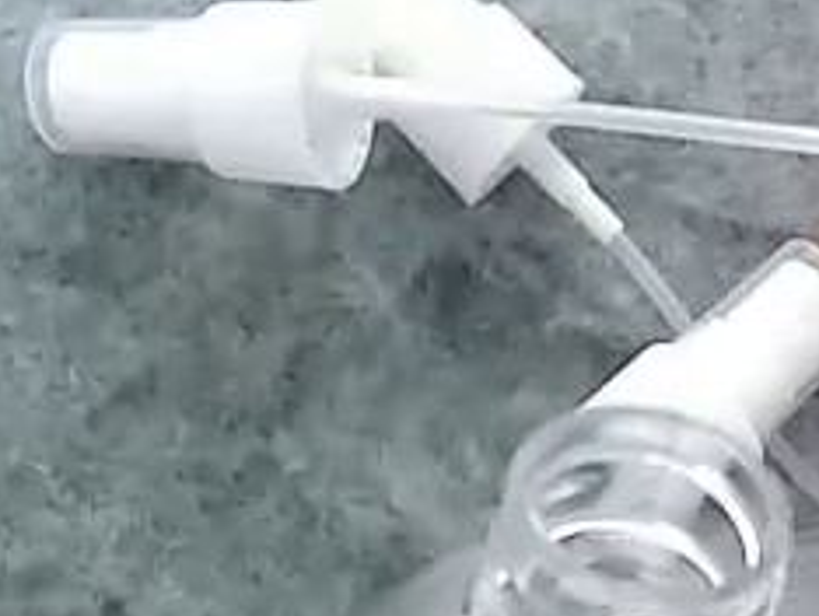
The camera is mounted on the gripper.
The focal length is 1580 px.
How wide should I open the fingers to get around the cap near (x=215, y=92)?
0.018 meters

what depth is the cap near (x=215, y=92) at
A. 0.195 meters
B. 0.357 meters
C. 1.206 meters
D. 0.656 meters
A

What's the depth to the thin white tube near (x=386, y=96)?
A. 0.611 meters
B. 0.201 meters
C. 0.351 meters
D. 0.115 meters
B

